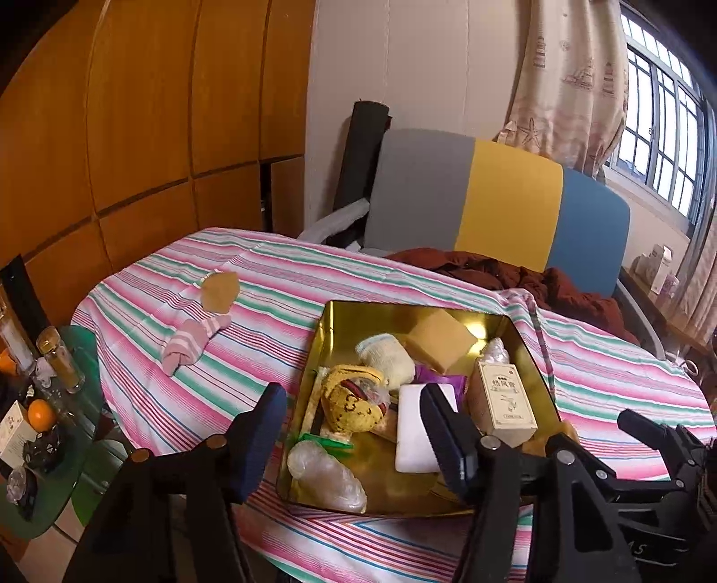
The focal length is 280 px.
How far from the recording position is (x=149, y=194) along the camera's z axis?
61.4 centimetres

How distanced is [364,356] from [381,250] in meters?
0.858

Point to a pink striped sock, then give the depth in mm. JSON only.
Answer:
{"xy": [193, 343], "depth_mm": 327}

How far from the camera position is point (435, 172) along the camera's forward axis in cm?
93.6

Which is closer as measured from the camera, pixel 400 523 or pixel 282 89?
pixel 400 523

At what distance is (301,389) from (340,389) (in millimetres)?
48

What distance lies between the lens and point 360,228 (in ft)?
3.907

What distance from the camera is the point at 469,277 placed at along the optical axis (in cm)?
72.1

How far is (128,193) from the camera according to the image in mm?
539

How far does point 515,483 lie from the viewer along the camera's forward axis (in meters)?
0.055

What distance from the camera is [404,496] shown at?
21.7 cm

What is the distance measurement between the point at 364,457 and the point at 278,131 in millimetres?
1347

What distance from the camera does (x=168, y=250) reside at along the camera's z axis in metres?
0.637

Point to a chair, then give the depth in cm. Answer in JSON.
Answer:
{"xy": [506, 202], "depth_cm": 85.5}

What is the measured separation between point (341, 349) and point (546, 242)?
36.92 inches

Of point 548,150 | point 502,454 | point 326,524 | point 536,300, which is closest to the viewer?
point 502,454

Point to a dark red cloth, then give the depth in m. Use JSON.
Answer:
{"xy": [515, 273], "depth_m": 0.855}

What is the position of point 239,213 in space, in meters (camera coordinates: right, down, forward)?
(-0.478, -0.424, 1.048)

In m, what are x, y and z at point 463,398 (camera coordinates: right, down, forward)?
(0.127, 0.097, 0.287)

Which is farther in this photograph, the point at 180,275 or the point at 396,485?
the point at 180,275
